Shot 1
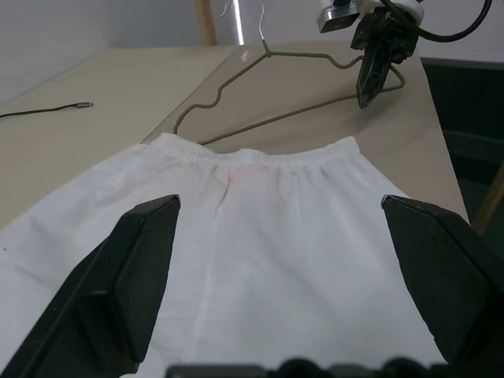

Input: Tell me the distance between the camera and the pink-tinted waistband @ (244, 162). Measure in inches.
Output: about 14.3 inches
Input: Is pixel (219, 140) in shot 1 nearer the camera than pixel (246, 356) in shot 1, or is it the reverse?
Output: pixel (246, 356) in shot 1
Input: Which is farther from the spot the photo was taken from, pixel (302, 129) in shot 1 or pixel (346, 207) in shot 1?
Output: pixel (302, 129) in shot 1
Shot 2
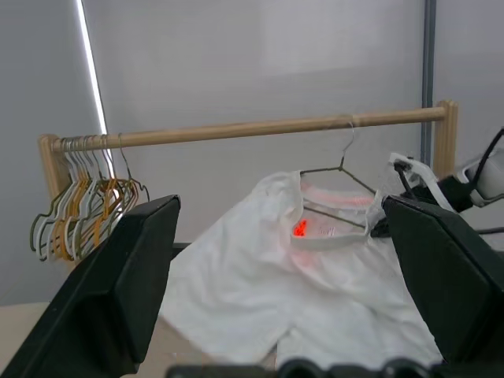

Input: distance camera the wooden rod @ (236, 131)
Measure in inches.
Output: about 24.3 inches
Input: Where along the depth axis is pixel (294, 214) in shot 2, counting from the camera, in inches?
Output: about 19.5 inches
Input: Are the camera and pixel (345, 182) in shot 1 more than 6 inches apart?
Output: yes
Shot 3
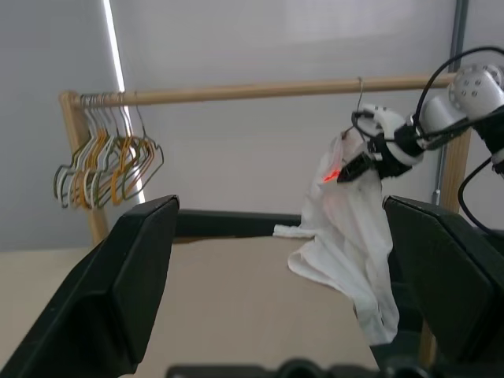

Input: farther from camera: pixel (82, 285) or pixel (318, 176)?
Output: pixel (318, 176)
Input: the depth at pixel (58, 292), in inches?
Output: about 2.4 inches
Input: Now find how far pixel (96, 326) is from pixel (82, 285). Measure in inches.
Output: about 0.4 inches
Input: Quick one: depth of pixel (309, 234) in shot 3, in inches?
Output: about 25.8 inches
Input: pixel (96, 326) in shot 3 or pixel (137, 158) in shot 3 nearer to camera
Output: pixel (96, 326) in shot 3
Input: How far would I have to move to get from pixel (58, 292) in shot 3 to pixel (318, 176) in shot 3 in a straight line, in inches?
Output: about 23.5 inches
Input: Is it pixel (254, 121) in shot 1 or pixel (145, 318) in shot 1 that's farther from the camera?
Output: pixel (254, 121) in shot 1
